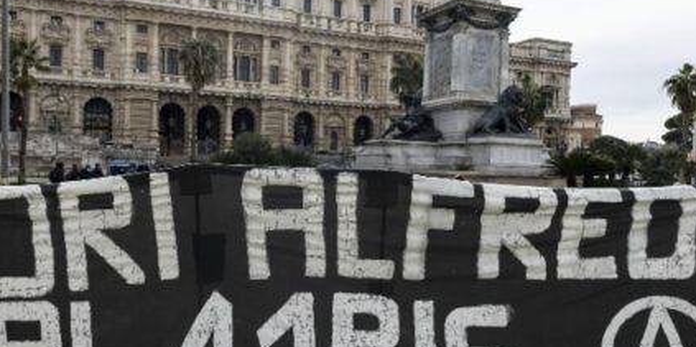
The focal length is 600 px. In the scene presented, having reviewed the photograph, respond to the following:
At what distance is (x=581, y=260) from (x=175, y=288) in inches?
102

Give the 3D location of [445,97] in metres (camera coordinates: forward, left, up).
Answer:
(16.87, -2.64, 2.09)

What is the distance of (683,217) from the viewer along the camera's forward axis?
396 cm

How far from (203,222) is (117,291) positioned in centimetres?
72

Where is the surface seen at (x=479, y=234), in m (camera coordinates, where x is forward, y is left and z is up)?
(3.87, -0.82, -0.38)

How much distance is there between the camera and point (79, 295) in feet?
12.3

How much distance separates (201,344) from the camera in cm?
368

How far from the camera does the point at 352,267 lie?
3822mm

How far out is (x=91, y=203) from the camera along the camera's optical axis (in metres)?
3.79

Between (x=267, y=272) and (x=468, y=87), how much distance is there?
13.7 m

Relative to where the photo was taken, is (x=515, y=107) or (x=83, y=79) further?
(x=83, y=79)

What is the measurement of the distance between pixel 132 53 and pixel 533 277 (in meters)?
50.3

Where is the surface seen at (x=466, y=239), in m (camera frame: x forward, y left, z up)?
(3.86, -0.74, -0.42)

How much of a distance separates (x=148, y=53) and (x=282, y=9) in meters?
13.5

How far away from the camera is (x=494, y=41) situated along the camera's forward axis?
16979 millimetres

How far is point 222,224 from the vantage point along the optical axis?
377 centimetres

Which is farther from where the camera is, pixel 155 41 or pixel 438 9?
pixel 155 41

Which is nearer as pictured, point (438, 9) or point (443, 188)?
point (443, 188)

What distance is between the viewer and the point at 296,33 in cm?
5721

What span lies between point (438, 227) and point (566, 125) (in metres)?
77.5

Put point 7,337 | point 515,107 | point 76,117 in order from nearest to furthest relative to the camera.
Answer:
point 7,337
point 515,107
point 76,117

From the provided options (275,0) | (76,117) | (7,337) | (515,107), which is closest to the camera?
(7,337)

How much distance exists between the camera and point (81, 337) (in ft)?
12.2
